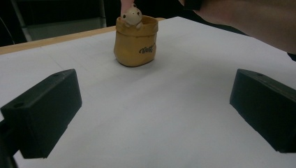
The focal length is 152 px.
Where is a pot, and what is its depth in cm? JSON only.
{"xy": [136, 43], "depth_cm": 26.3}
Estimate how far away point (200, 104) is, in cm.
22.2
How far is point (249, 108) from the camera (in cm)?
8.1
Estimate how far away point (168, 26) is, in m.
0.534
